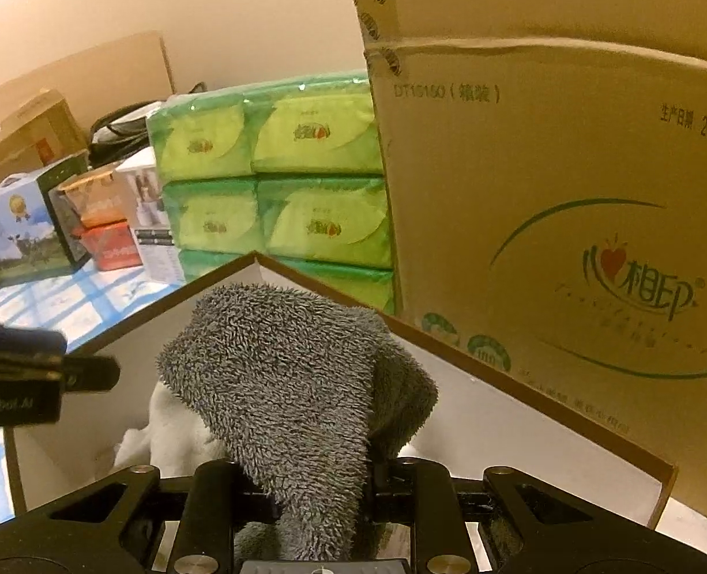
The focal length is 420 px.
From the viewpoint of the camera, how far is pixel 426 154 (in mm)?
279

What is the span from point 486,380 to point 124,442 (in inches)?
10.99

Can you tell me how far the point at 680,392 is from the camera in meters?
0.200

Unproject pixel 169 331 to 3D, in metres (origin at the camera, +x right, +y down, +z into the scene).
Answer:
(-0.150, 0.034, 0.329)

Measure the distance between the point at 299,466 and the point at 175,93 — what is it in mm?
1904

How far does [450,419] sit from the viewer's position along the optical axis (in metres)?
0.255

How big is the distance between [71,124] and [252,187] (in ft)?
4.127

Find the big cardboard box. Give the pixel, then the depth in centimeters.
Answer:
(583, 199), 20.8 centimeters

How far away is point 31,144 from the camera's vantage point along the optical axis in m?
1.085

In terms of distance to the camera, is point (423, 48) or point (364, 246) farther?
point (364, 246)

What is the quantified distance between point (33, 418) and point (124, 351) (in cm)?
18.3

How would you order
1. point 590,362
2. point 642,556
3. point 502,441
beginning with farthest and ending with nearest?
point 590,362 → point 502,441 → point 642,556

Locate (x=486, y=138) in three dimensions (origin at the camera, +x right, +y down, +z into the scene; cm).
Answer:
(7.9, -8.9, 23.7)

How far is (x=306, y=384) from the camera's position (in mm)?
94

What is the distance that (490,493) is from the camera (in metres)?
0.081

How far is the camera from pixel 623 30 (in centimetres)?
14.5

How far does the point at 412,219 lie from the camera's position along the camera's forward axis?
0.320 meters

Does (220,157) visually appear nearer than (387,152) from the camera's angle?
No

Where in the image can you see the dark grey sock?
[289,389]
